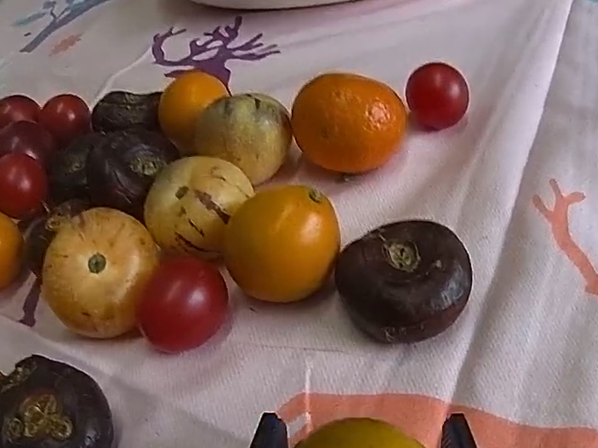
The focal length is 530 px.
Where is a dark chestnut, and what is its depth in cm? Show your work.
Position in the image: (402, 279)
Endpoints: (345, 306), (468, 256)
Span in pixels = sqrt((468 - 345)^2 + (306 - 256)^2) = 133 px
Physical span ≈ 4.1 cm
Depth = focal length * physical span / span in pixels = 530 * 4.1 / 133 = 16.3 cm
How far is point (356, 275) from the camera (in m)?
0.158
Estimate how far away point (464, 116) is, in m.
0.228
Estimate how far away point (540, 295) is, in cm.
16.8
